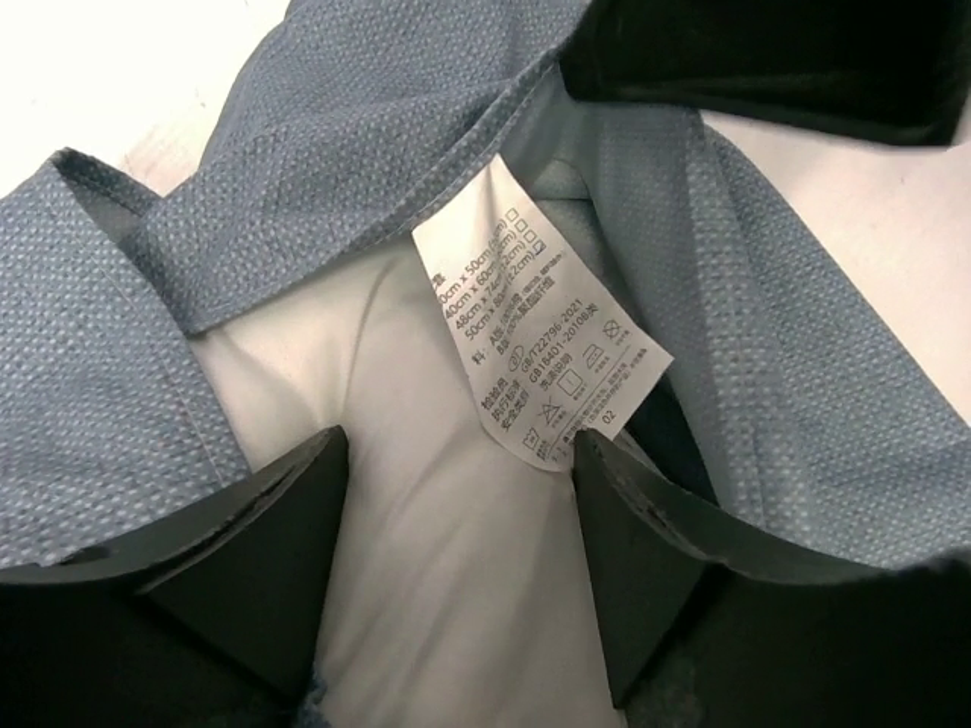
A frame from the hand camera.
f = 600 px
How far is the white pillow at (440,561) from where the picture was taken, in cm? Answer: around 13.4 centimeters
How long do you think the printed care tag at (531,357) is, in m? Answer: around 0.070 meters
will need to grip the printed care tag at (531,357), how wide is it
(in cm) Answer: around 3.9 centimeters
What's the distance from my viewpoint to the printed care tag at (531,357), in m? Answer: around 0.143 meters
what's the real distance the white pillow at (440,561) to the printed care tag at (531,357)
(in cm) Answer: around 5.1 centimeters
